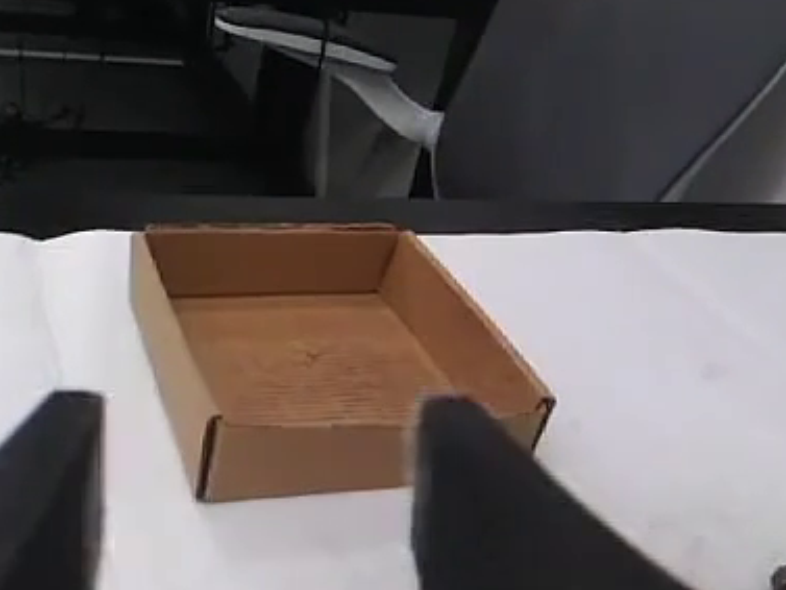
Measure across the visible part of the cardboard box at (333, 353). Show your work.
Physical span: about 16.2 cm
Edge pixels: (154, 367), (505, 340)
Span in the image = sqrt((505 - 154)^2 + (367 - 340)^2) = 352 px
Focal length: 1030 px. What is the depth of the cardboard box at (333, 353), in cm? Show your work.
Distance from the camera = focal length * physical span / span in the image = 1030 * 16.2 / 352 = 47.4 cm
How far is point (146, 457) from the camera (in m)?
0.42
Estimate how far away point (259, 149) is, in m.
2.43
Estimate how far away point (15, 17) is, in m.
3.01
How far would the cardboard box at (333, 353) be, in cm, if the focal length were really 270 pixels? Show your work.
Distance from the camera = focal length * physical span / span in the image = 270 * 16.2 / 352 = 12.4 cm
